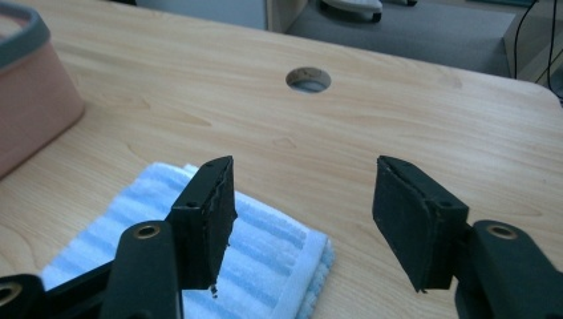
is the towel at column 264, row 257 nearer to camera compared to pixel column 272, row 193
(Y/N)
Y
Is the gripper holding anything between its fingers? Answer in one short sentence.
No, the gripper is open and holds nothing between its fingers.
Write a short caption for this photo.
Open gripper over a wooden desk
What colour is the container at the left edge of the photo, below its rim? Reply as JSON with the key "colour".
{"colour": "pink"}
